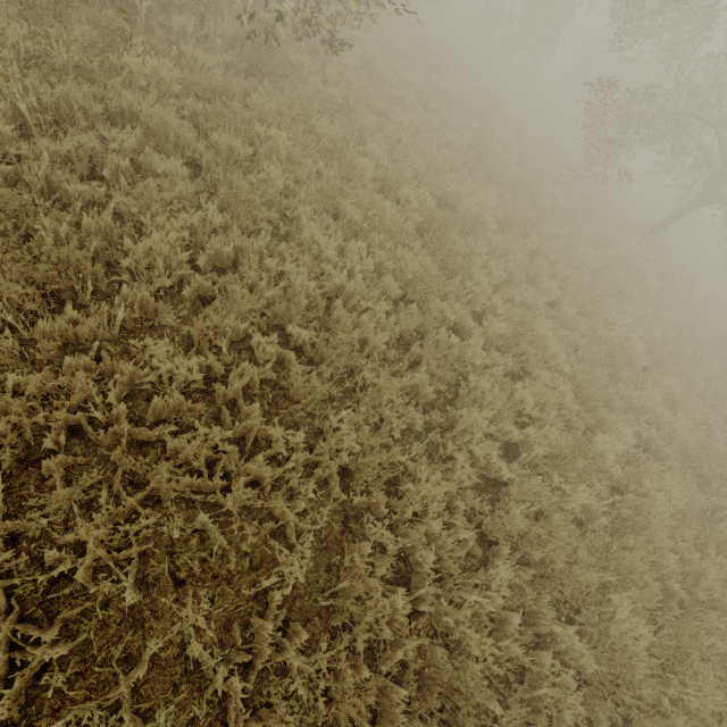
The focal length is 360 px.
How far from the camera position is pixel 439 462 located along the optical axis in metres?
4.25

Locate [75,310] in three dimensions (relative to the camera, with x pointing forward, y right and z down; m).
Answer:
(3.28, -2.60, -0.48)

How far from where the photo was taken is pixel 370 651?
3104mm

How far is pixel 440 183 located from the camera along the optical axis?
800cm

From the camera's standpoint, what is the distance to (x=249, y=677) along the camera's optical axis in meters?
2.64

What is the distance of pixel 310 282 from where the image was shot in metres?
4.18

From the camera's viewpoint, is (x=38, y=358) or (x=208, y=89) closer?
(x=38, y=358)

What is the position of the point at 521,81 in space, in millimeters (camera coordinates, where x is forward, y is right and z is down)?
(20844, 9087, -16186)

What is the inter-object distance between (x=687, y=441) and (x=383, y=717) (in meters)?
6.73

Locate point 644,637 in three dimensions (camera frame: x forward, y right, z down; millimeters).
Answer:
(4004, 3097, 3022)

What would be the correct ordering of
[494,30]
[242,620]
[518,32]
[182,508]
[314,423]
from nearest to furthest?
[242,620] < [182,508] < [314,423] < [518,32] < [494,30]

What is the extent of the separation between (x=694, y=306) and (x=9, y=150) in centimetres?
1687

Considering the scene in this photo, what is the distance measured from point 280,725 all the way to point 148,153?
5981mm

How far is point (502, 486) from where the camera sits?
4766 millimetres

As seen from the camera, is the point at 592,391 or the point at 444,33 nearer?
the point at 592,391

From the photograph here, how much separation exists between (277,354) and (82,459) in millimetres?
1981

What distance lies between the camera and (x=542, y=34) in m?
21.7

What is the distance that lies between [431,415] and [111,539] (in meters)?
3.48

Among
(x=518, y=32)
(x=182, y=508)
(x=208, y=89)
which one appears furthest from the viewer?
(x=518, y=32)

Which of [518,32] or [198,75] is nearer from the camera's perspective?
[198,75]

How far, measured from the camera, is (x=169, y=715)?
2.39 meters

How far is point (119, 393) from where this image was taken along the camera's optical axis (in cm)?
315

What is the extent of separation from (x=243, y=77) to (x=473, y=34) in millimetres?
22040
